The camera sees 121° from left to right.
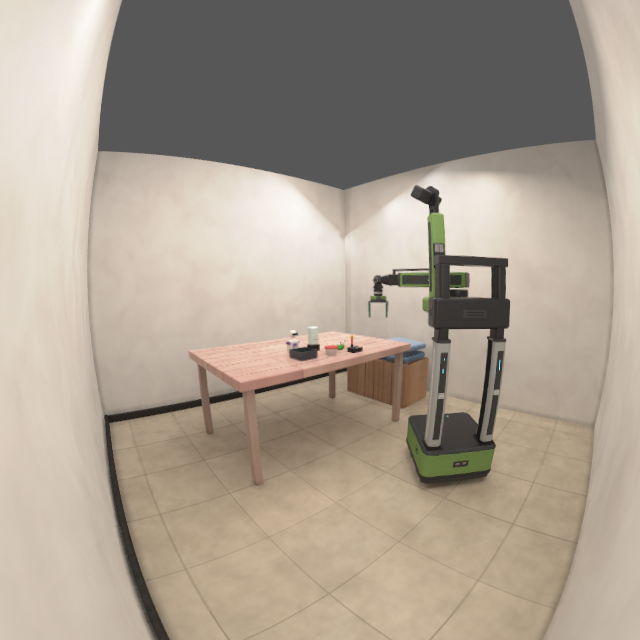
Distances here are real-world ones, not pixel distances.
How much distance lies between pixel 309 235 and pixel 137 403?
9.154ft

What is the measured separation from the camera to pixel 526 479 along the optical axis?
4.736 ft

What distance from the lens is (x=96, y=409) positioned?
5.662 feet

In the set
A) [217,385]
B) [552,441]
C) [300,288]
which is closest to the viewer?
[552,441]

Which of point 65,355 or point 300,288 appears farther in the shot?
point 300,288

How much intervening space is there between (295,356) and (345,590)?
4.684 ft

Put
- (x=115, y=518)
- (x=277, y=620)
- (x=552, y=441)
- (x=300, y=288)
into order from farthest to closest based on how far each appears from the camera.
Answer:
(x=300, y=288), (x=552, y=441), (x=115, y=518), (x=277, y=620)

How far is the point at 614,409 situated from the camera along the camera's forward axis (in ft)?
3.54

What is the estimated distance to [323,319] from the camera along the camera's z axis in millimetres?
3986

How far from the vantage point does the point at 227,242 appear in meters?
3.04

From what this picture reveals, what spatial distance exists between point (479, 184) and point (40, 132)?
3.29m

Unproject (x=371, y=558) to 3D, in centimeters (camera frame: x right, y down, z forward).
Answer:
(23.5, 108.6, 106.5)

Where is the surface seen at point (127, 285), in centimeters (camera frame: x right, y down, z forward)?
(-178.8, -32.0, 240.6)

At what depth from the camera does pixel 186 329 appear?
2.83 meters

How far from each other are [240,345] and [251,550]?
167.3cm

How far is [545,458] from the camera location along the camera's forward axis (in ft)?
5.28

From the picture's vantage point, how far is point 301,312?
12.286 feet

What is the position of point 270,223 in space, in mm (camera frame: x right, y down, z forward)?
(-574, -1118, 3353)

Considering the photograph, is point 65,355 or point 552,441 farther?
point 552,441

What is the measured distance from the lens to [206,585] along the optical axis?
861 millimetres

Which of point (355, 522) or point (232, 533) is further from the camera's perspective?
point (355, 522)

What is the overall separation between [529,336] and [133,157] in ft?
13.65

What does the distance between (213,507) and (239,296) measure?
2.23 metres
